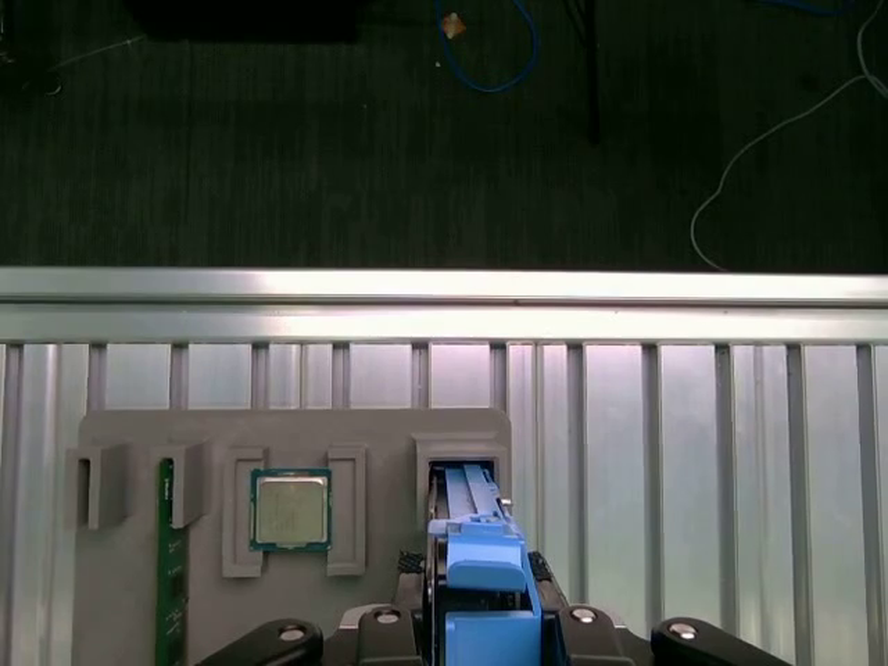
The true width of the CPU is 1.4 inches.
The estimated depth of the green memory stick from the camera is 9.6 inches.
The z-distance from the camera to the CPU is 10.0 inches.
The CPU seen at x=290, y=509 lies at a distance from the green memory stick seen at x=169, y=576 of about 2.4 inches.
